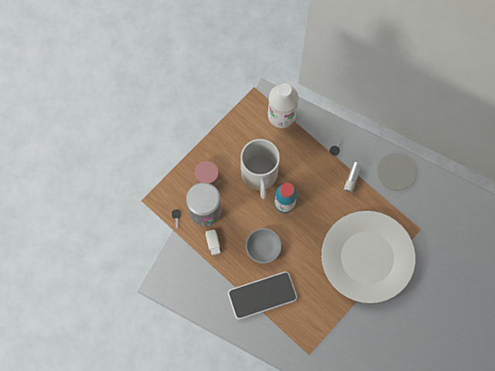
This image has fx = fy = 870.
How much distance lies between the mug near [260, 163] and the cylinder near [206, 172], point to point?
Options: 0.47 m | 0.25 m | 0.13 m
0.13 m
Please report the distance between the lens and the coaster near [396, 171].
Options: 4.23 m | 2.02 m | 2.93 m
2.02 m
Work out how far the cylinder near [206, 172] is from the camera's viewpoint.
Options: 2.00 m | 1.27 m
2.00 m
